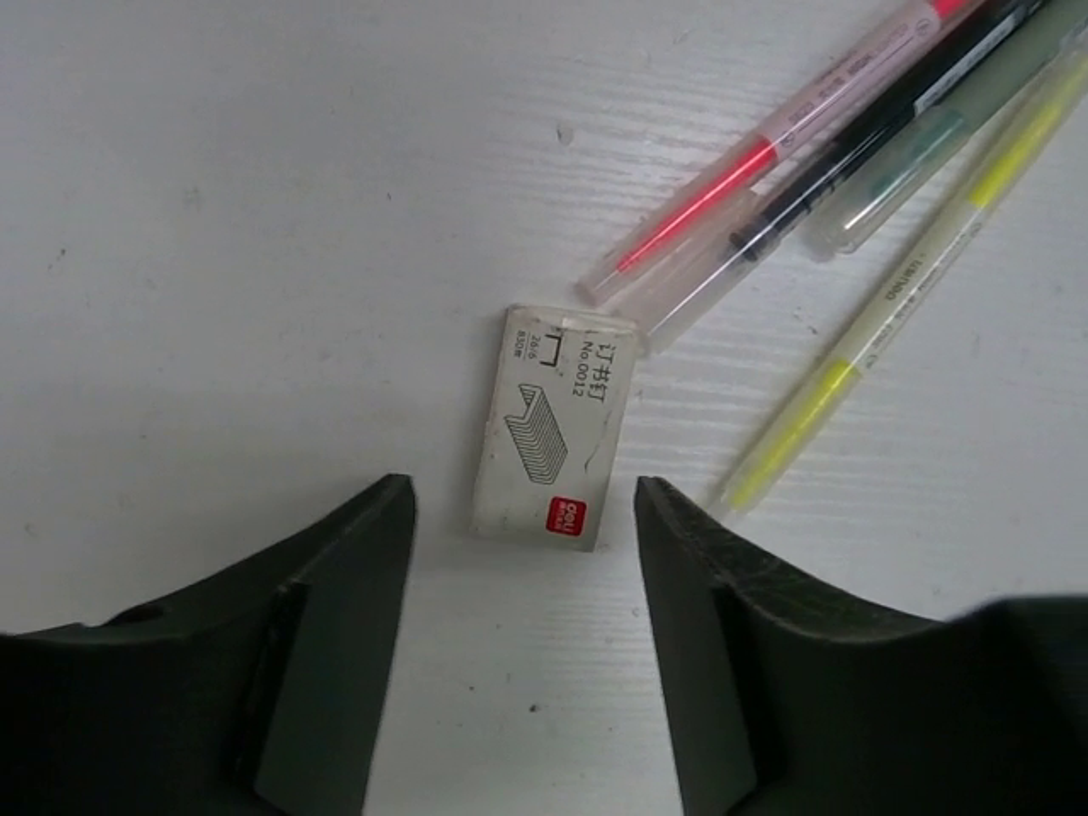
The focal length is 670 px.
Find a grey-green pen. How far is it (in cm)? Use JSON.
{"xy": [920, 152], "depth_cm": 15.8}
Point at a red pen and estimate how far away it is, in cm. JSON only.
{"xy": [716, 199], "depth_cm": 15.9}
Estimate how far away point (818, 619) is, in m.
0.069
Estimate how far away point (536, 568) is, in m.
0.172
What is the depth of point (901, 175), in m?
0.159
